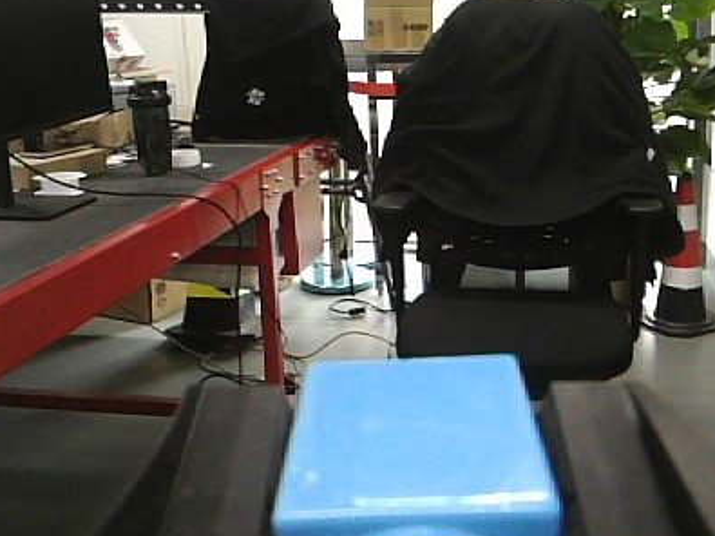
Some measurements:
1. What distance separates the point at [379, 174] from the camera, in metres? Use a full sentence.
The estimated depth of the point at [379, 174] from the camera is 2.065 m.
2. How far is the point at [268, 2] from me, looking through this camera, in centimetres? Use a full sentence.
Looking through the camera, the point at [268, 2] is about 219.6 cm away.
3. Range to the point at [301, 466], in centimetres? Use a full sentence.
Measured from the camera, the point at [301, 466] is 9.1 cm away.
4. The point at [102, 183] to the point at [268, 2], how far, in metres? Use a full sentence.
The vector from the point at [102, 183] to the point at [268, 2] has a length of 0.653 m.
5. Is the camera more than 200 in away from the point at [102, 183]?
no
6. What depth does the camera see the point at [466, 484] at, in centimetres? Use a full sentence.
The camera is separated from the point at [466, 484] by 8.7 cm.
